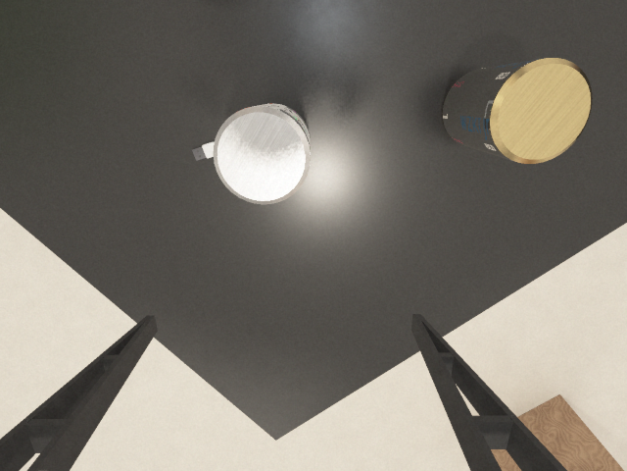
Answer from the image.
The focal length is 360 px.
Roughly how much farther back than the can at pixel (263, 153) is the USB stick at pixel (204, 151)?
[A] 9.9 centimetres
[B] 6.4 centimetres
[A]
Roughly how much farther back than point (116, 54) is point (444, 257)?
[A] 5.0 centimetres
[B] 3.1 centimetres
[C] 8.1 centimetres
[C]
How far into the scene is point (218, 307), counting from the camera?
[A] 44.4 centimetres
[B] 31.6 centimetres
[A]
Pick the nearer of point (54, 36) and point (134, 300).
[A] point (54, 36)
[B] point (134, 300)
[A]
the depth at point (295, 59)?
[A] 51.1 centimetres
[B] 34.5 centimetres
[B]
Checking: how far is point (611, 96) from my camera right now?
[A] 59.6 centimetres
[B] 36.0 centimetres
[B]
